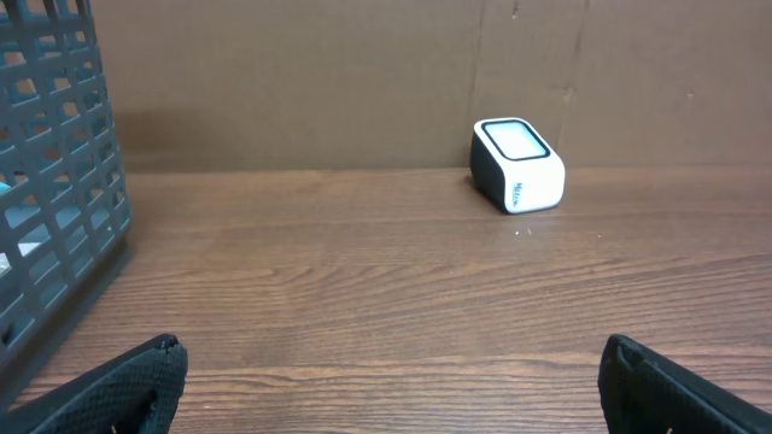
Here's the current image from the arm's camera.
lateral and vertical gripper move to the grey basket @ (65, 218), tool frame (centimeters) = left: 24.8, down: 6.0
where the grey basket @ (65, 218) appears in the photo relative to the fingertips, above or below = above
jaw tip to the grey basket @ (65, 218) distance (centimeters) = 32.2
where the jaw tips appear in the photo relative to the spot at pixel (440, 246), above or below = below
